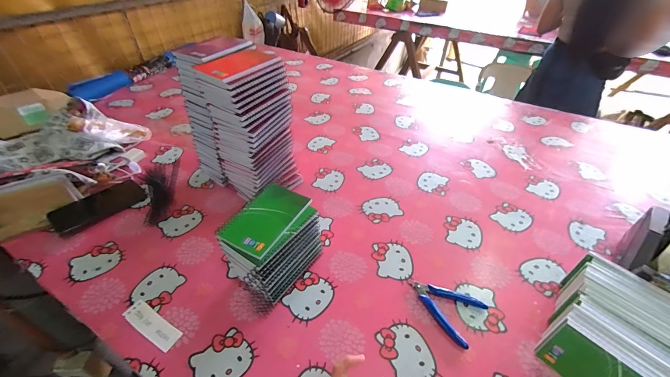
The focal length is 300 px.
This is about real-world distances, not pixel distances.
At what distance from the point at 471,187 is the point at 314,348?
1.667 feet

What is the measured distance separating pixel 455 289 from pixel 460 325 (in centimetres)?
6.2

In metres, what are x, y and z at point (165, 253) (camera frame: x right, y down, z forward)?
(-0.317, 0.122, 0.564)

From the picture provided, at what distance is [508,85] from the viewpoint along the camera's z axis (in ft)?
7.55

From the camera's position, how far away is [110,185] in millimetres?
687

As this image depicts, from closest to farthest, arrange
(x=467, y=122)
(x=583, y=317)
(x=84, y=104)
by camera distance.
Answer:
(x=583, y=317)
(x=84, y=104)
(x=467, y=122)

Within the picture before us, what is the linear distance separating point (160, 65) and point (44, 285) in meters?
0.98

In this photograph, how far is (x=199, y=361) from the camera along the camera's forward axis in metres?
0.43

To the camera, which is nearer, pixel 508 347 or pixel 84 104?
pixel 508 347

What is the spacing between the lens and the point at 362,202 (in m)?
0.68

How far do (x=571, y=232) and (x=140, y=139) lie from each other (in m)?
1.08

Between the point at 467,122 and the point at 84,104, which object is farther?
the point at 467,122

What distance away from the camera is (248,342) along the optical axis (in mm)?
450

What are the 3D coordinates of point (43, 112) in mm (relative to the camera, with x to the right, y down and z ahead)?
(-798, -208, 824)

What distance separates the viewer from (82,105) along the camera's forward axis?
2.578ft

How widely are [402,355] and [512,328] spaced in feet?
0.59

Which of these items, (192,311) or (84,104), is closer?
(192,311)

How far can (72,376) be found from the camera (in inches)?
30.56

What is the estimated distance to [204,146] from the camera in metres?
0.69

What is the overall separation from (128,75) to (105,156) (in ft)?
1.77

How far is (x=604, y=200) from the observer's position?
0.69 meters

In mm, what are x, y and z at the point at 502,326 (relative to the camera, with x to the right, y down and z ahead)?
(261, 214, 469)

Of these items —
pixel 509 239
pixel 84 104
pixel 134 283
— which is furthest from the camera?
pixel 84 104
